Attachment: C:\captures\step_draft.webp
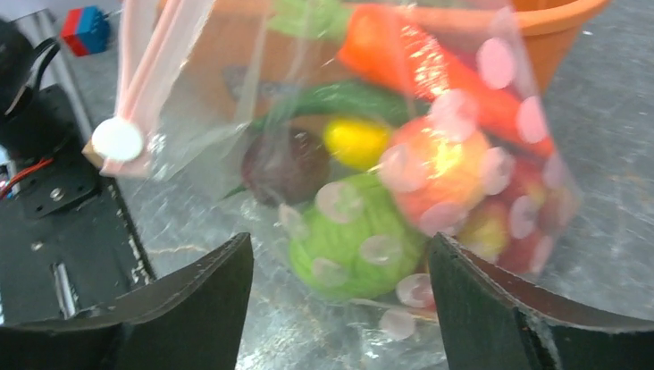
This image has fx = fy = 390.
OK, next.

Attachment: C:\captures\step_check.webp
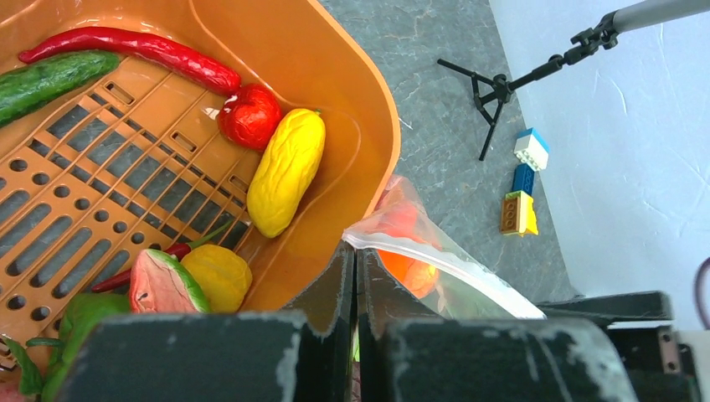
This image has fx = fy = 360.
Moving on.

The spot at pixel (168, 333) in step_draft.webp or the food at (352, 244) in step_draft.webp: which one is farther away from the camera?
the food at (352, 244) in step_draft.webp
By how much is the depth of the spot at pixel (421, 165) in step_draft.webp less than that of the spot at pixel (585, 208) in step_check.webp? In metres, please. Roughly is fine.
0.53 meters
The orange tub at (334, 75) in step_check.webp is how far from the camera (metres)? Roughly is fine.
0.30 meters
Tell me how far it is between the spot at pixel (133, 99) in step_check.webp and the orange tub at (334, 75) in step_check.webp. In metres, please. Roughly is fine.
0.18 meters
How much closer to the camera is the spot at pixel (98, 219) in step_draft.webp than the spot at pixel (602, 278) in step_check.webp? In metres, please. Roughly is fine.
0.34 meters
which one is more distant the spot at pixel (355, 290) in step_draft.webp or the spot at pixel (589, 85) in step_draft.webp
the spot at pixel (589, 85) in step_draft.webp
